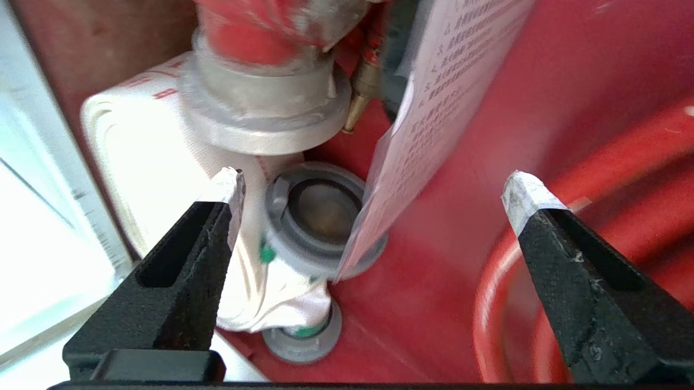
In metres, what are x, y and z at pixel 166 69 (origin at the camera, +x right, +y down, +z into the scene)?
(-0.146, -0.101, 0.282)

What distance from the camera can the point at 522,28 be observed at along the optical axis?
0.185 m

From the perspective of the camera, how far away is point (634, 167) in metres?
0.150

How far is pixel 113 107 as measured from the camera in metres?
0.246

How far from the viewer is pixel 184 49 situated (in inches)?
13.02

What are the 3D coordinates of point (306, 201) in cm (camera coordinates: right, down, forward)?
(-3.4, 0.4, 28.8)

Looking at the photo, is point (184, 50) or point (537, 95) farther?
point (184, 50)

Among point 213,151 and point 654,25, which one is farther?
point 213,151

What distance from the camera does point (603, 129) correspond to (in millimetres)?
191

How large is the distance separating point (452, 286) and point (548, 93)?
19.8 cm

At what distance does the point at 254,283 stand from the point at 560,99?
0.261 metres

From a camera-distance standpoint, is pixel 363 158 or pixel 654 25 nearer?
pixel 654 25

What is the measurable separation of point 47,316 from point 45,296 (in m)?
0.029

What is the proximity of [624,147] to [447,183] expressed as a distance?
0.421ft

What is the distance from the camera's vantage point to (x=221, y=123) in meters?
0.187

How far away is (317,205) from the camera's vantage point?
0.291m

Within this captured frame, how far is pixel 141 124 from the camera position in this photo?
0.240m

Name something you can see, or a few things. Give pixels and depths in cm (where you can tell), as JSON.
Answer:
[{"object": "grey hose coupling", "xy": [320, 212], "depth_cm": 29.0}, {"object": "white rolled hose", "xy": [146, 162], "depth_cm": 26.7}, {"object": "red hose coil", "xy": [596, 216]}, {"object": "inspection card", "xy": [450, 81]}]
